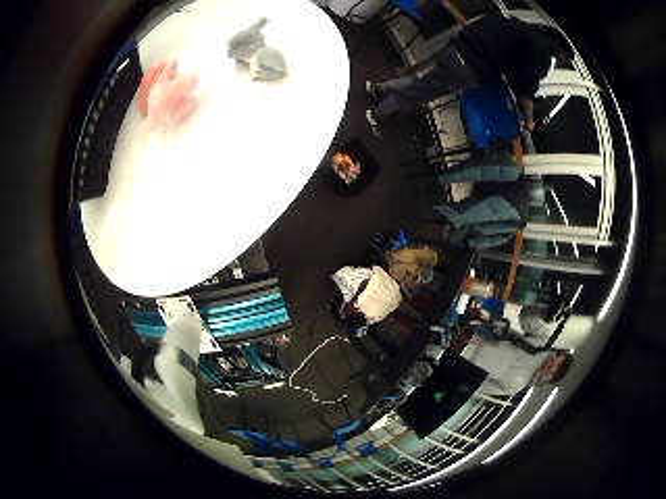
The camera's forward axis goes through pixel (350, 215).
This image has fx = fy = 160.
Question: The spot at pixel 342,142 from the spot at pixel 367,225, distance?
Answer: 0.723m

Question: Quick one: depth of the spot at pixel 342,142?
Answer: 1.190m

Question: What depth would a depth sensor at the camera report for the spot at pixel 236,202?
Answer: 0.237m

